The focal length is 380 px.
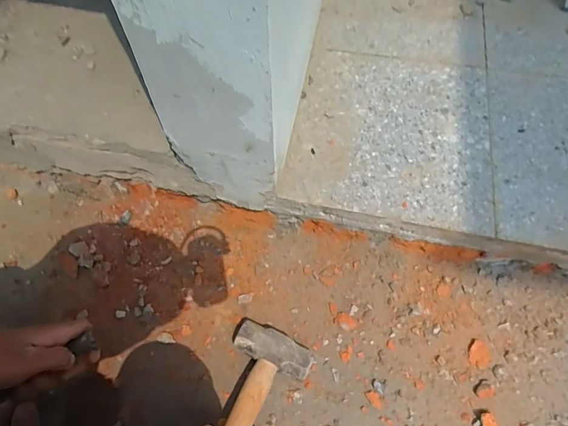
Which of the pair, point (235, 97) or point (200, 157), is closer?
point (235, 97)

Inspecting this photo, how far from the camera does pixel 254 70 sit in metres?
0.33

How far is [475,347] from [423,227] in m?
0.18

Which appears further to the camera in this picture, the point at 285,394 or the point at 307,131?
the point at 307,131

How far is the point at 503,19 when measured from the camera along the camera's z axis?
67.1 centimetres

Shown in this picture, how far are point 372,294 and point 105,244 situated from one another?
1.341 ft

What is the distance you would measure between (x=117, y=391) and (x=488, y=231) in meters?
0.53

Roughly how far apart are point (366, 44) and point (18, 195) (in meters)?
0.62

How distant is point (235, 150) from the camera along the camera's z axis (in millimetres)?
440

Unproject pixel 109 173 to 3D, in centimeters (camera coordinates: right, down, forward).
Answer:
(-26.2, -6.0, 57.2)

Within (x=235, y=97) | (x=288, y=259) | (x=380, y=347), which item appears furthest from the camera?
(x=288, y=259)

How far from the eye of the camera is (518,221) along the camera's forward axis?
19.84 inches

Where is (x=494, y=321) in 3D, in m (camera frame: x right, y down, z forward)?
(0.297, 0.152, 0.541)

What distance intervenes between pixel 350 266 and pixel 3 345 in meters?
0.42

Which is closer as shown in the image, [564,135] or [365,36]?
[564,135]

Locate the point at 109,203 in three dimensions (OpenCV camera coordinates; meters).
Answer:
(-0.280, -0.015, 0.613)

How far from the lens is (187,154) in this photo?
1.544 feet

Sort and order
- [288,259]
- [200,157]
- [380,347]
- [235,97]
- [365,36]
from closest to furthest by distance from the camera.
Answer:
[235,97], [200,157], [380,347], [288,259], [365,36]

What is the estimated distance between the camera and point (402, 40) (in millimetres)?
648

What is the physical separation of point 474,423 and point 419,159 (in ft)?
1.15

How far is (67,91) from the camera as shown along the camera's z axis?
54.6 centimetres

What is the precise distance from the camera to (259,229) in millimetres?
600

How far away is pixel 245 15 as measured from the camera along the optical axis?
0.913 ft
